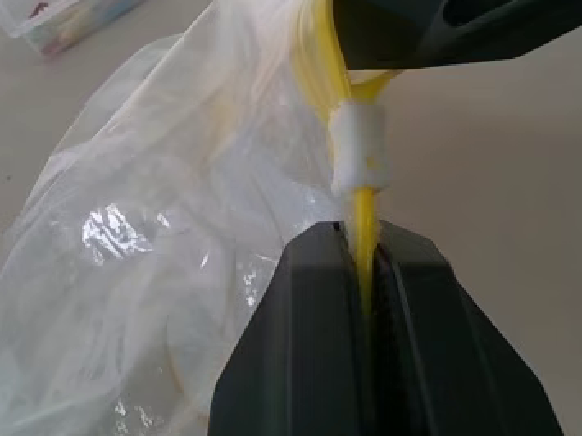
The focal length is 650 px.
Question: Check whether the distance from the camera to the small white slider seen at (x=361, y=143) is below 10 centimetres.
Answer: Yes.

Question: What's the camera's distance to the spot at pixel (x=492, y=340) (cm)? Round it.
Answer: About 7 centimetres.

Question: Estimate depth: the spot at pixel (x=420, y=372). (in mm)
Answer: About 65 millimetres.

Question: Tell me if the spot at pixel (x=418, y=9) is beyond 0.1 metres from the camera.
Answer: No.

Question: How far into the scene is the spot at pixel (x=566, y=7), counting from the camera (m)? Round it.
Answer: About 0.07 metres.

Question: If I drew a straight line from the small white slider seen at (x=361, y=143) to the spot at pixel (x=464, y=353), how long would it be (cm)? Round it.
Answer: About 3 centimetres.

